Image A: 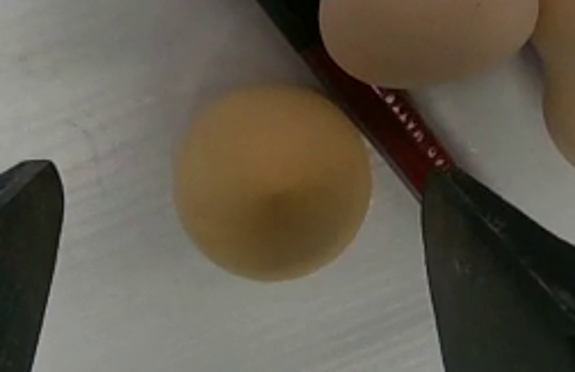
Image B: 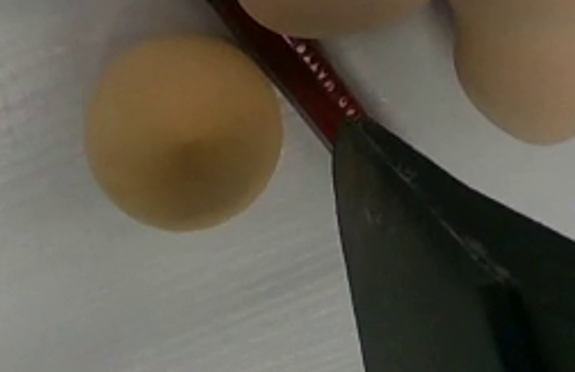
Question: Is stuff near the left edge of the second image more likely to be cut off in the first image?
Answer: No

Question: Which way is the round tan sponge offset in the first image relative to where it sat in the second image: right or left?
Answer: Right

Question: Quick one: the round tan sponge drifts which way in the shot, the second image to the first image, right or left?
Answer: Right

